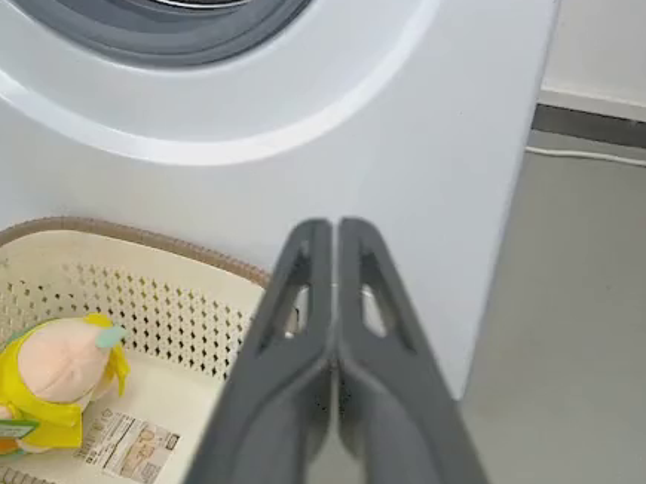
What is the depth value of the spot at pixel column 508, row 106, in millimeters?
Roughly 471 mm.
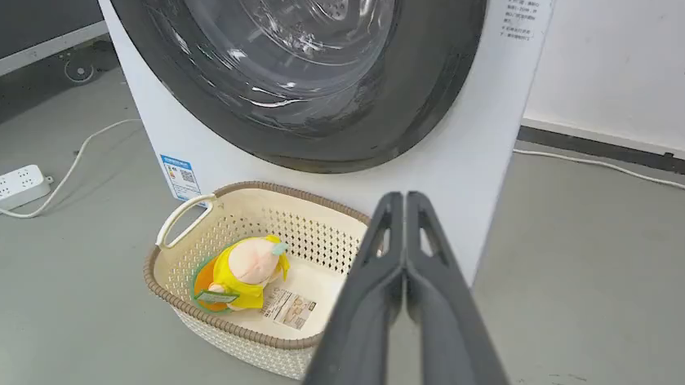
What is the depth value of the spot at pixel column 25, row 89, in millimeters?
Roughly 1358 mm.
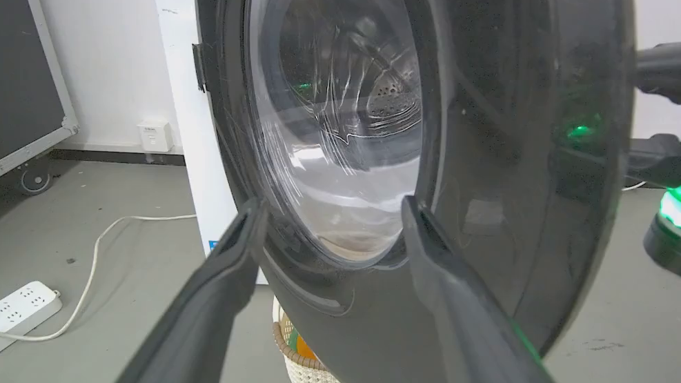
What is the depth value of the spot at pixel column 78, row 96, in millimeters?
Roughly 1089 mm.
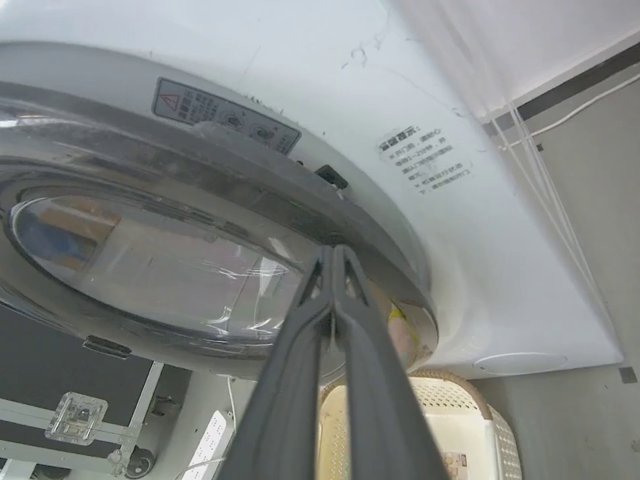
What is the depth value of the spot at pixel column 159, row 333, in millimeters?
Roughly 455 mm.
